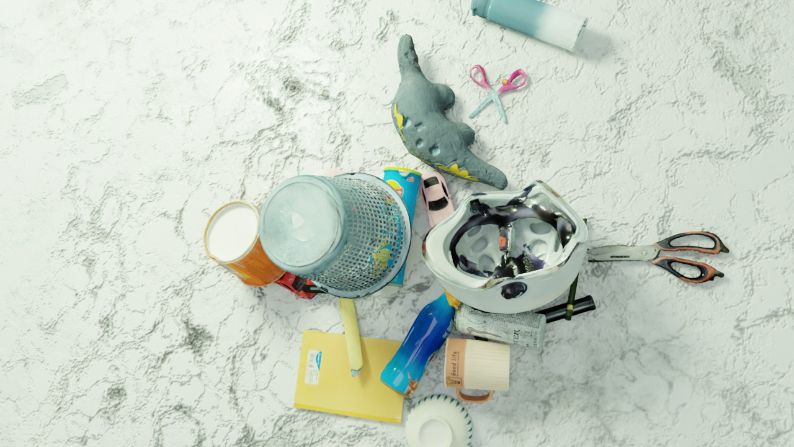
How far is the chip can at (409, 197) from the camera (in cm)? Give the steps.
Edge pixels: (404, 167), (391, 285)
Real span parallel to the image plane ≈ 21.4 cm
Apparent span = √((404 - 391)² + (285 - 167)²) = 119 px
Focal length ≈ 570 px
Depth = focal length × real span / apparent span = 570 × 21.4 / 119 = 102.5 cm
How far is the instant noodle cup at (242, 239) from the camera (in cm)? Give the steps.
Edge pixels: (225, 204), (262, 286)
Real span parallel to the image plane ≈ 16.8 cm
Apparent span = √((262 - 225)² + (286 - 204)²) = 90 px
Depth = focal length × real span / apparent span = 570 × 16.8 / 90 = 106.4 cm
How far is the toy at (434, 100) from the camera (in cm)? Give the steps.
Edge pixels: (404, 35), (500, 189)
Real span parallel to the image plane ≈ 33.7 cm
Apparent span = √((500 - 404)² + (189 - 35)²) = 181 px
Depth = focal length × real span / apparent span = 570 × 33.7 / 181 = 106.1 cm
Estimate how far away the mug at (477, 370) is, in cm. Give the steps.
Edge pixels: (444, 370), (509, 370)
Real span parallel to the image plane ≈ 11.1 cm
Apparent span = 509 - 444 = 65 px
Depth = focal length × real span / apparent span = 570 × 11.1 / 65 = 97.3 cm
